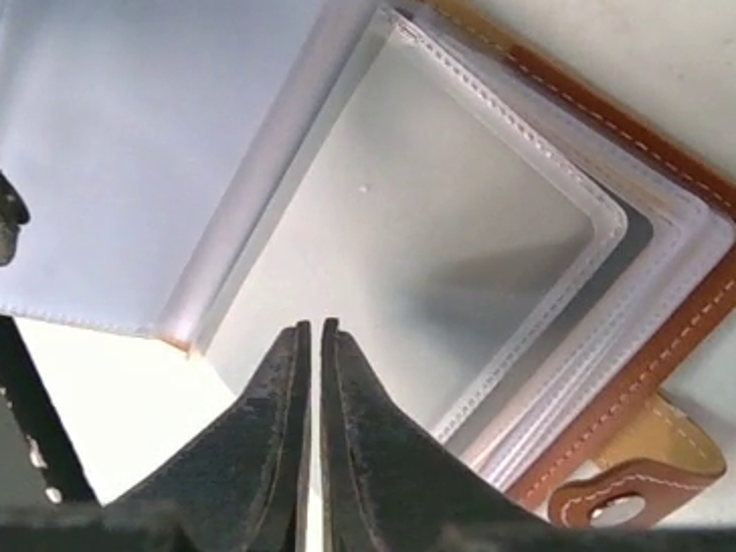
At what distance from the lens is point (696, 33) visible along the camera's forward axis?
143mm

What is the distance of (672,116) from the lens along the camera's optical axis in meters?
0.150

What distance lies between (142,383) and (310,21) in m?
0.120

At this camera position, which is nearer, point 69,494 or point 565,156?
point 565,156

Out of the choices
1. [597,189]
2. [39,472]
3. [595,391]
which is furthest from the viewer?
[39,472]

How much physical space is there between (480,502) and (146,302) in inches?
4.67

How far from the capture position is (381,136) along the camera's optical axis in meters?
0.155

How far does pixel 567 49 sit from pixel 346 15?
3.9 cm

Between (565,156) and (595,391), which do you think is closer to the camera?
(565,156)

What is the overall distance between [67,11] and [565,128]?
8.3 centimetres

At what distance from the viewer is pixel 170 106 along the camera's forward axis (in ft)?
0.501

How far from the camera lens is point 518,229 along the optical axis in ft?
0.496

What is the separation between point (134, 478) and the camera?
0.808 ft

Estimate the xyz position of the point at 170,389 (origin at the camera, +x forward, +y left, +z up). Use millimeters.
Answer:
(226, 52, -29)

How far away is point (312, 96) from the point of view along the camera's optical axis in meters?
0.157

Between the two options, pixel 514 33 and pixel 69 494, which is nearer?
pixel 514 33

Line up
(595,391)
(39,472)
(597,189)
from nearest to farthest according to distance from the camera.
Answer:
1. (597,189)
2. (595,391)
3. (39,472)

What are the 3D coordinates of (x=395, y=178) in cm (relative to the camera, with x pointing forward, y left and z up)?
(15.7, -0.5, 1.8)

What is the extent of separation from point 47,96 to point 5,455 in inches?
6.22

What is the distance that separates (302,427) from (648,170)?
7.3 cm

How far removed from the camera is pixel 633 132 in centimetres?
15.1

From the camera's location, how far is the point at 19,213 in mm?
117

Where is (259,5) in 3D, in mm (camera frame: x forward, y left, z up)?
(144, 18, 45)
